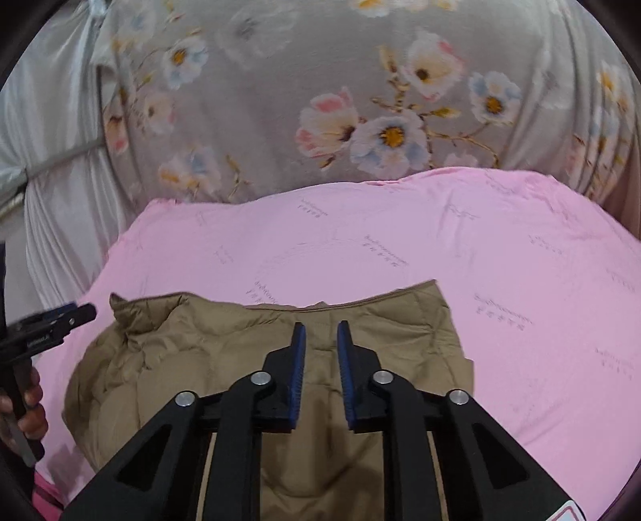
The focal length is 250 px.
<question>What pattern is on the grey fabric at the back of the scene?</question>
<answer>It has a floral pattern of large pale flowers in white, pink and blue with yellowish stems.</answer>
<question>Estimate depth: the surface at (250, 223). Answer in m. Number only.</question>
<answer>0.634</answer>
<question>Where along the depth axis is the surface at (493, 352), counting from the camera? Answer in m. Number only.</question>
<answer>0.238</answer>
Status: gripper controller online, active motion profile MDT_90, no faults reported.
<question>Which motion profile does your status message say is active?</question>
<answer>MDT_90</answer>
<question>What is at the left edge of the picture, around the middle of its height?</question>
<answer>It is a person's hand holding a black gripper-like device.</answer>
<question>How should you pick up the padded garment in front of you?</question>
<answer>Pinch a fold of fabric and lift gently.</answer>
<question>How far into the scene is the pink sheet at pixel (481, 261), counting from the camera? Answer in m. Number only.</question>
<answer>0.360</answer>
